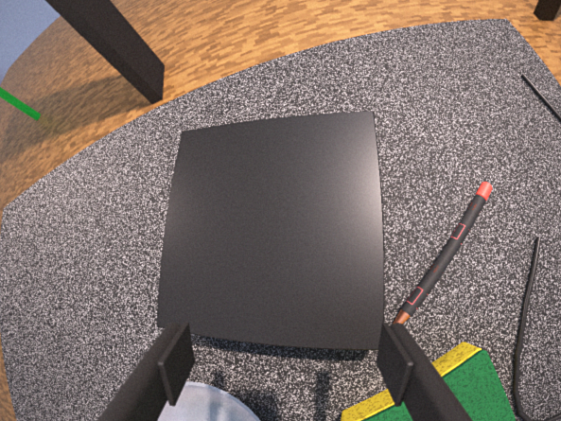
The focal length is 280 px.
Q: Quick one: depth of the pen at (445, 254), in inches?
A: I'd estimate 7.2 inches.
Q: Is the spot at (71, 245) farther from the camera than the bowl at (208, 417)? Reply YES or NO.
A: YES
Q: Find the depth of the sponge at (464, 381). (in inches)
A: 5.1 inches or so.
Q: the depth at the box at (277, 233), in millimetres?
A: Roughly 189 millimetres from the viewpoint.
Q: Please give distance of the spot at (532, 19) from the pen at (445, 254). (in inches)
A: About 71.4 inches, straight-line.
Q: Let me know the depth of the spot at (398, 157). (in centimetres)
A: 22.3 centimetres.
